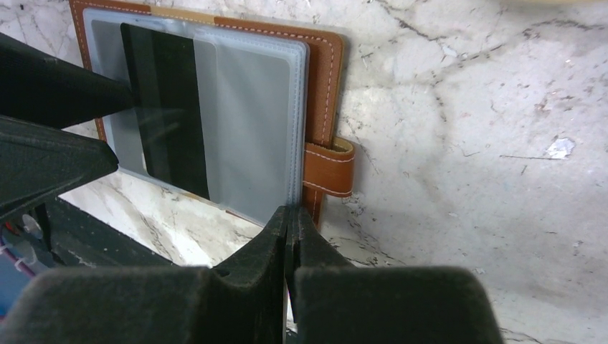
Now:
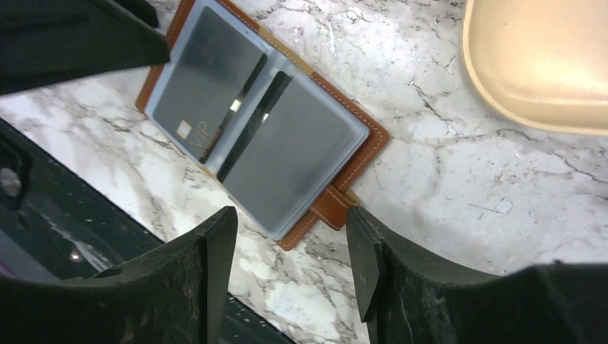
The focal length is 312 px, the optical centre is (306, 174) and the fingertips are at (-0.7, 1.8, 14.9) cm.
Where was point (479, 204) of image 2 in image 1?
[517, 153]
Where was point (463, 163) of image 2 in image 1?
[479, 98]
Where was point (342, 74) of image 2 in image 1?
[278, 16]
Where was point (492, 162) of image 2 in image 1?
[527, 84]
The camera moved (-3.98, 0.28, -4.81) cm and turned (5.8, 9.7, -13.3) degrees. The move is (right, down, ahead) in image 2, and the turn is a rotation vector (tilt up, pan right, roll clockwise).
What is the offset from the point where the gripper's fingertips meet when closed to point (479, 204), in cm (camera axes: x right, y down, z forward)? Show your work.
In image 1: (517, 153)
Lens distortion: small
Without the rotation = (517, 153) rotated by (-5.8, -9.7, 13.3) degrees = (444, 224)
Parallax in x = 444 - 479 = -35 px
Pixels from centre = 444 - 306 = 138 px
Depth = (focal length * move right - pixels from centre * move ahead) / parallax = (312 * (-3.98) - 138 * (-4.81)) / (-35) = (-1241.76 - (-663.78)) / (-35) = -577.98 / (-35) = 16.5 cm
Right of the camera = (x - centre x) * depth / focal length = (479 - 306) * 16.5 / 312 = 9.1 cm
Down from the camera = (y - centre y) * depth / focal length = (204 - 174) * 16.5 / 312 = 1.6 cm
Offset = (right, down, depth) - fingertips = (9.1, 1.6, 16.5) - (-0.7, 1.8, 14.9) = (9.8, -0.2, 1.6) cm
Between the fingers? no
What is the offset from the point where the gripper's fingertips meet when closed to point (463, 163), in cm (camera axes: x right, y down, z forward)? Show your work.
In image 1: (479, 98)
Lens distortion: small
Without the rotation = (479, 98) rotated by (-5.8, -9.7, 13.3) degrees = (422, 167)
Parallax in x = 422 - 463 = -41 px
Pixels from centre = 422 - 306 = 116 px
Depth = (focal length * move right - pixels from centre * move ahead) / parallax = (312 * (-3.98) - 116 * (-4.81)) / (-41) = (-1241.76 - (-557.96)) / (-41) = -683.8 / (-41) = 16.7 cm
Right of the camera = (x - centre x) * depth / focal length = (463 - 306) * 16.7 / 312 = 8.4 cm
Down from the camera = (y - centre y) * depth / focal length = (163 - 174) * 16.7 / 312 = -0.6 cm
Offset = (right, down, depth) - fingertips = (8.4, -0.6, 16.7) - (-0.7, 1.8, 14.9) = (9.1, -2.4, 1.8) cm
Between the fingers? no
